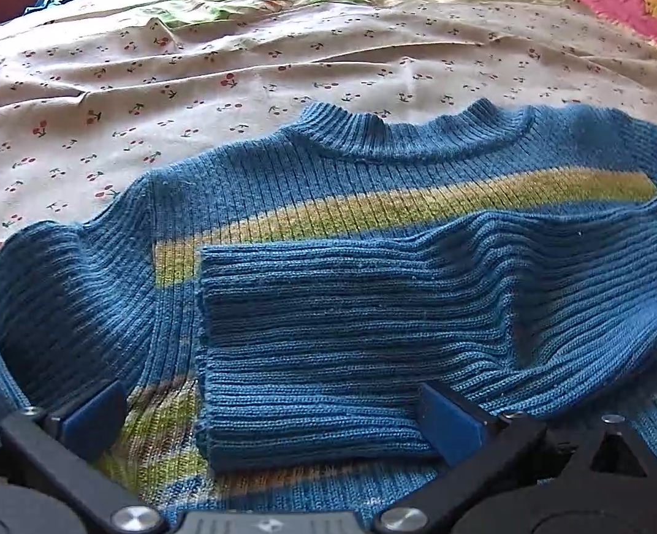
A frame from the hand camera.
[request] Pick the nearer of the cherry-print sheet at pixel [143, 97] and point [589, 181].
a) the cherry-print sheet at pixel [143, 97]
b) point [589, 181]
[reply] b) point [589, 181]
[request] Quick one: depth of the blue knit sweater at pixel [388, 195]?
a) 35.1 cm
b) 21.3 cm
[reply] b) 21.3 cm
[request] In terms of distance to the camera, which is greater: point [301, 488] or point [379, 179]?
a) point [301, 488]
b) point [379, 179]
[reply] b) point [379, 179]
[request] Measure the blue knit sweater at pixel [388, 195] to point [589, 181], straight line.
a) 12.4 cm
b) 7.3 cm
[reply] a) 12.4 cm
